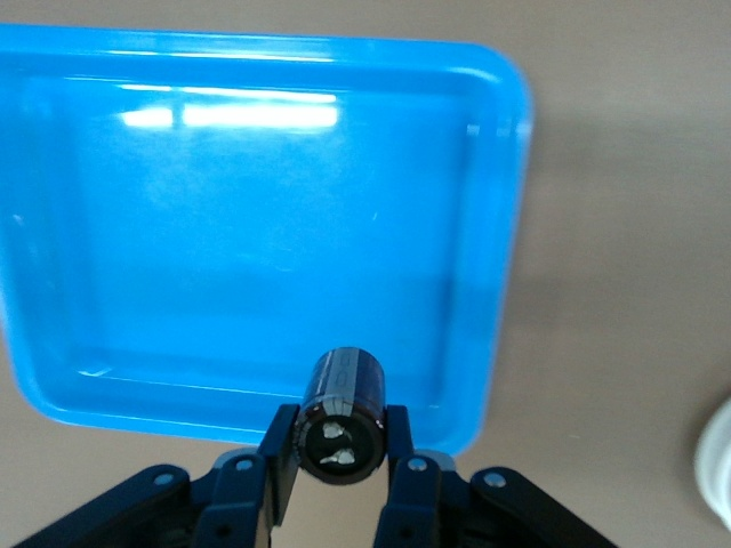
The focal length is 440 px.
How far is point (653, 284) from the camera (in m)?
0.286
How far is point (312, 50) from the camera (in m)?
0.229
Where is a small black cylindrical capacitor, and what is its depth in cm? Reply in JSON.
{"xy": [338, 425], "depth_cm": 13.2}
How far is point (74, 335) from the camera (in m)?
0.332
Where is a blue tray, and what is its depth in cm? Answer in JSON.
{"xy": [230, 208], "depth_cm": 29.1}
